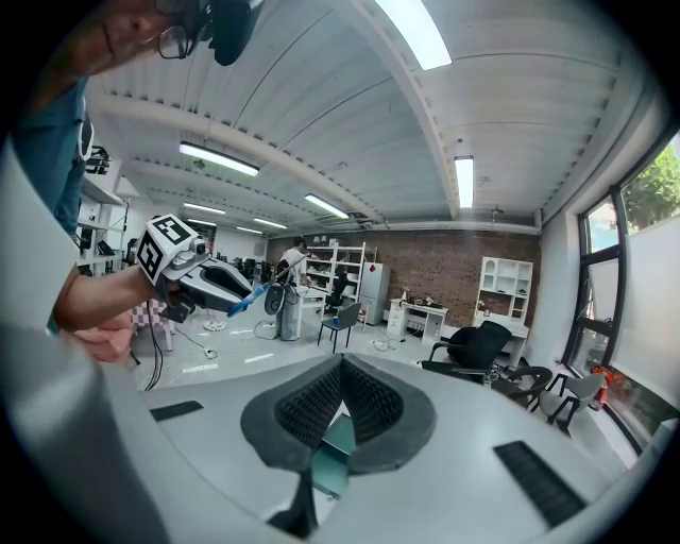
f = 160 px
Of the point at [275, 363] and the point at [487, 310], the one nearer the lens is the point at [275, 363].
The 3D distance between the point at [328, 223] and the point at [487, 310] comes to 5.12 m.
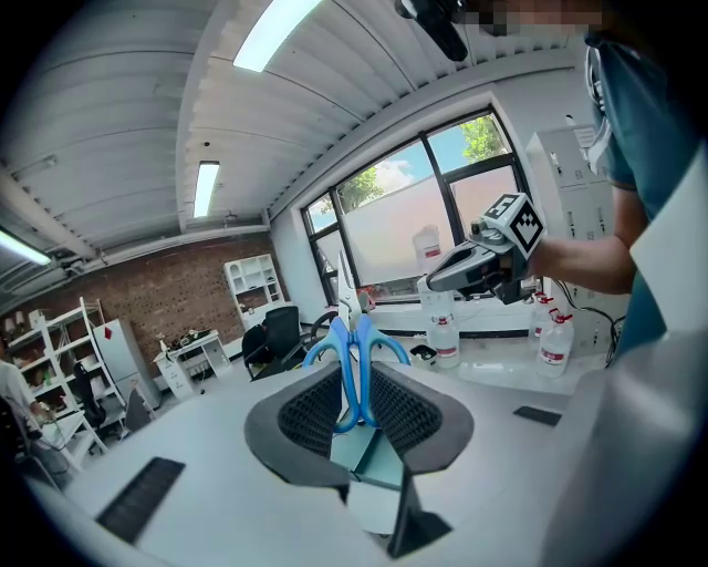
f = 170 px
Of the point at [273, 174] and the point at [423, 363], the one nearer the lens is the point at [423, 363].
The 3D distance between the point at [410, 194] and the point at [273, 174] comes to 2.30 m.
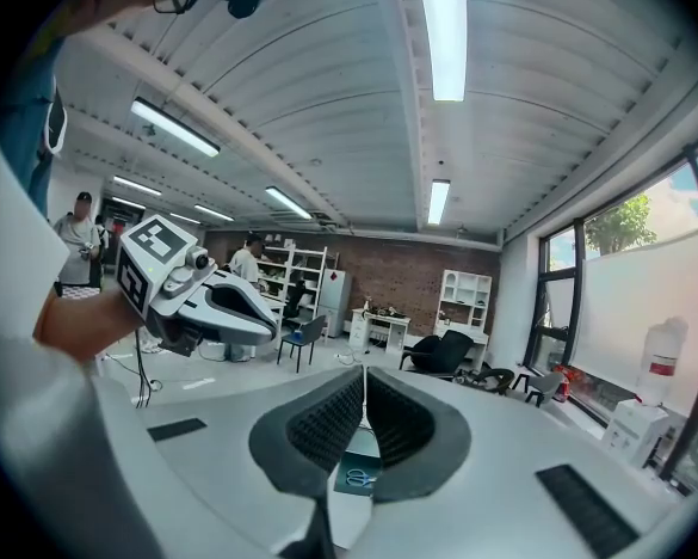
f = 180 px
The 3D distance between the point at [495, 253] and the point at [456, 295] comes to 1.51 m.
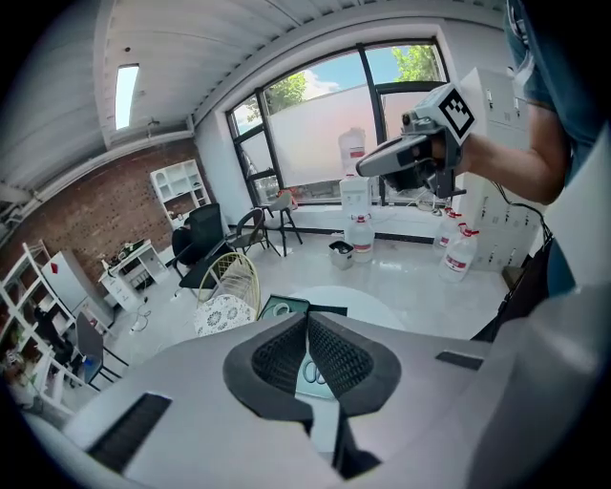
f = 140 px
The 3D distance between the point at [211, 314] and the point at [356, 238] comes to 1.49 m.
